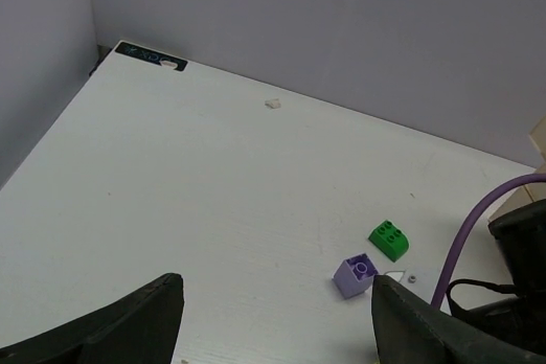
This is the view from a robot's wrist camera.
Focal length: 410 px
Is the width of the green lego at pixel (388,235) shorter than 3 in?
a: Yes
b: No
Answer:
a
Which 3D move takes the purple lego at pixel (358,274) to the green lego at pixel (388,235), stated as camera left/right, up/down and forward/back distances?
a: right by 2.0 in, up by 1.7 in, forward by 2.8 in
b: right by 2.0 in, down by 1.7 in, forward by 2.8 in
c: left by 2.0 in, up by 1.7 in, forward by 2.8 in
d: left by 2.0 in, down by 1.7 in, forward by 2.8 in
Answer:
a
